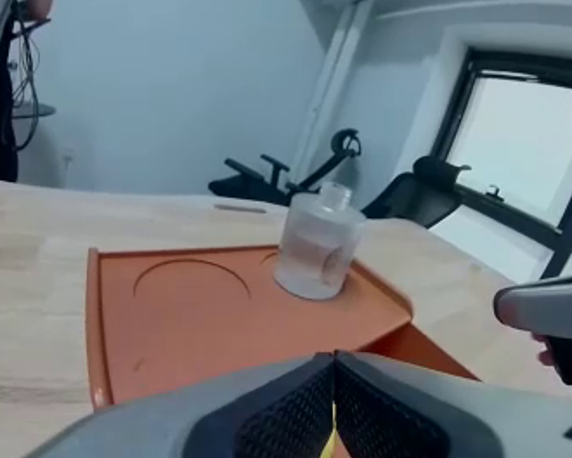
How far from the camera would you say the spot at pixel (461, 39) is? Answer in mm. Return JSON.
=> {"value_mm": 1135}
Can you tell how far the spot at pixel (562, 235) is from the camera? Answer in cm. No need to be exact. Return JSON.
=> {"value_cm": 78}
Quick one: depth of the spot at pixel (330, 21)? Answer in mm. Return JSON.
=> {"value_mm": 1820}
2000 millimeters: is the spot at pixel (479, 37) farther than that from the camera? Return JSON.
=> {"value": false}
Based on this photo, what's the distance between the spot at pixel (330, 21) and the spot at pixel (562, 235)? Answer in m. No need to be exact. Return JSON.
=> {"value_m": 2.23}
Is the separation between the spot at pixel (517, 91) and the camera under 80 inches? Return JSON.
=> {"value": true}
